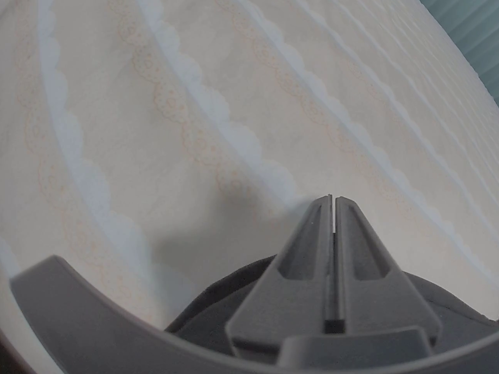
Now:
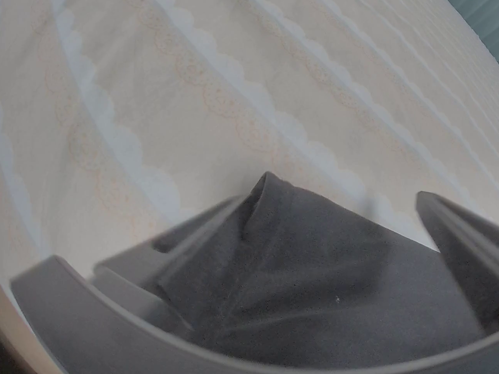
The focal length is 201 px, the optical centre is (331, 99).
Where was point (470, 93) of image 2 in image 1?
[469, 158]
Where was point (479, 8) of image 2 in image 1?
[480, 43]
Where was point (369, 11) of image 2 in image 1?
[350, 59]
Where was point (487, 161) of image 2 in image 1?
[481, 248]
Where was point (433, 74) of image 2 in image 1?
[428, 145]
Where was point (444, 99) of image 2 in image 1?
[438, 182]
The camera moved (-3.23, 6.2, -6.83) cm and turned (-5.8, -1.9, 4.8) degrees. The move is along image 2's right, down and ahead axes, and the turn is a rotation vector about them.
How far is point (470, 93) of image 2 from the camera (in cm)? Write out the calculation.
Same point in image 1: (469, 158)
Lens distortion: too large to triangulate
Depth ≈ 35.7 cm
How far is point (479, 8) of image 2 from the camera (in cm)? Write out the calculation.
Same point in image 1: (480, 43)
Lens distortion: too large to triangulate
Depth ≈ 108.7 cm
